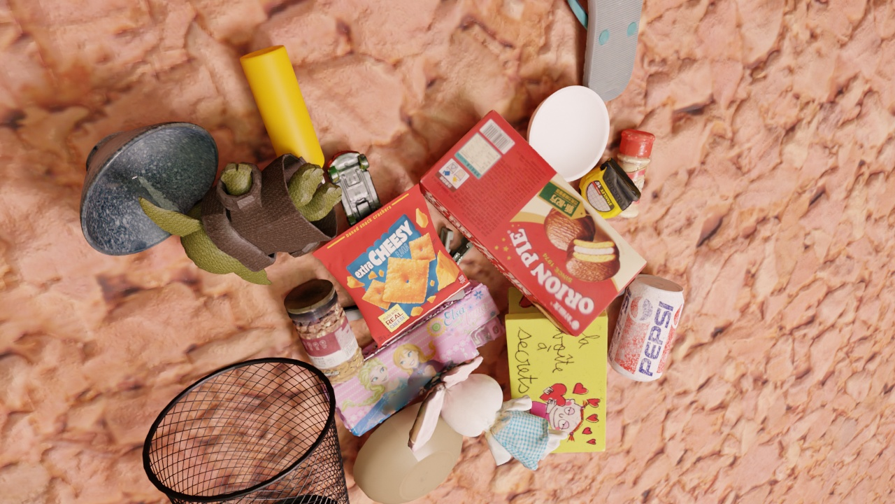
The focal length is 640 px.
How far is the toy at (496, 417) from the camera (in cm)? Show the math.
Edges: (433, 383), (535, 469)
Real size ≈ 15.9 cm
Size in the image = √((535 − 433)² + (469 − 383)²) = 133 px
Distance from the camera = focal length × real size ÷ size in the image = 640 × 15.9 ÷ 133 = 76.5 cm
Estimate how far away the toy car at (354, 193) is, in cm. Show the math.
Edges: (340, 152), (367, 216)
Real size ≈ 7.2 cm
Size in the image = √((367 − 340)² + (216 − 152)²) = 69 px
Distance from the camera = focal length × real size ÷ size in the image = 640 × 7.2 ÷ 69 = 66.8 cm
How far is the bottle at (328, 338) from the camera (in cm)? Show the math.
Edges: (302, 283), (348, 379)
Real size ≈ 11.7 cm
Size in the image = √((348 − 302)² + (379 − 283)²) = 106 px
Distance from the camera = focal length × real size ÷ size in the image = 640 × 11.7 ÷ 106 = 70.6 cm
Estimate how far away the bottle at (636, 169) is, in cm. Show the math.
Edges: (639, 130), (622, 217)
Real size ≈ 11.3 cm
Size in the image = √((639 − 622)² + (217 − 130)²) = 89 px
Distance from the camera = focal length × real size ÷ size in the image = 640 × 11.3 ÷ 89 = 81.3 cm
